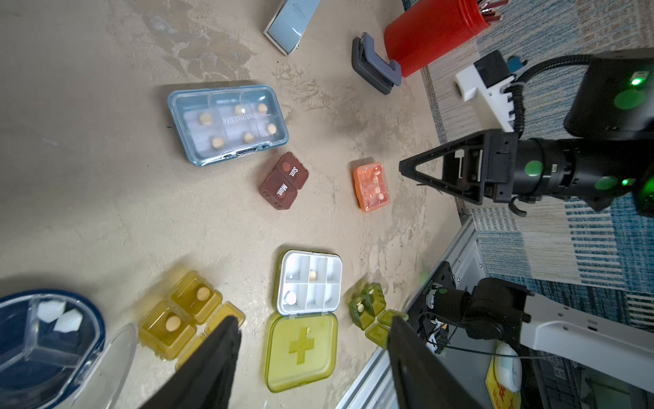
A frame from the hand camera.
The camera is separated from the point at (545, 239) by 55.2 cm.
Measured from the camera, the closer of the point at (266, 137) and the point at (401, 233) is the point at (266, 137).
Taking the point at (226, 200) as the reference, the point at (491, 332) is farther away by 12.5 cm.
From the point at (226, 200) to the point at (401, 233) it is 32.7 cm.
